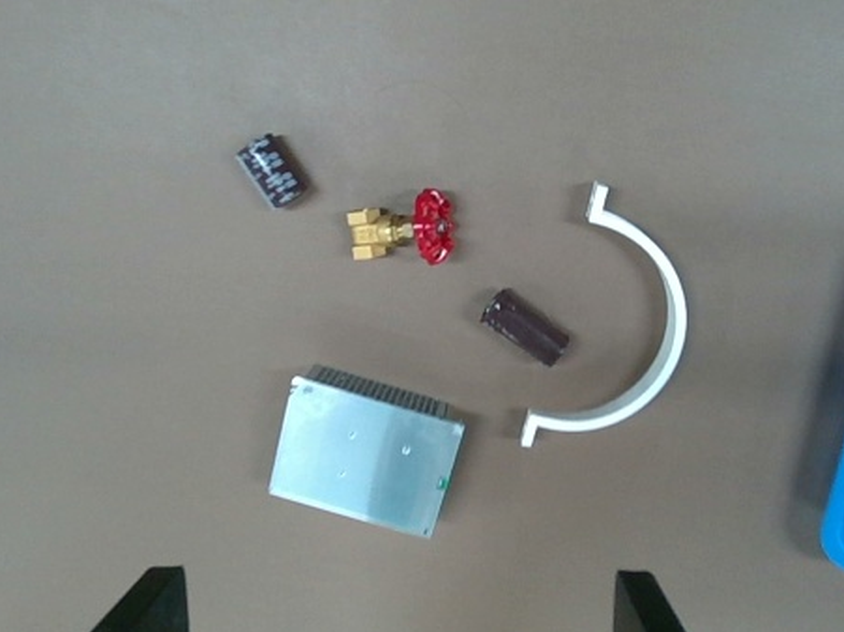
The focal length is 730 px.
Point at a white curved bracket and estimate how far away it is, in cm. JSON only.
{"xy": [650, 384], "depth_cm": 52.4}
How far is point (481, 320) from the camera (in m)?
0.528
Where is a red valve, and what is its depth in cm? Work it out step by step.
Location: (433, 223)
Edges: (434, 189), (434, 264)
Size in pixels = 264 - 189 = 75 px
Physical size ≈ 5.1 cm
Depth = focal length × physical size / size in pixels = 730 × 5.1 / 75 = 49.6 cm
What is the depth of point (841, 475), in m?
0.523
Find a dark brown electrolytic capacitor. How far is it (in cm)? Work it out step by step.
Location: (524, 326)
Edges: (491, 302), (564, 351)
Size in pixels = √((564 - 491)² + (351 - 302)²) = 88 px
Physical size ≈ 6.3 cm
Depth = focal length × physical size / size in pixels = 730 × 6.3 / 88 = 52.3 cm
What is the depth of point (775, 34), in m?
0.478
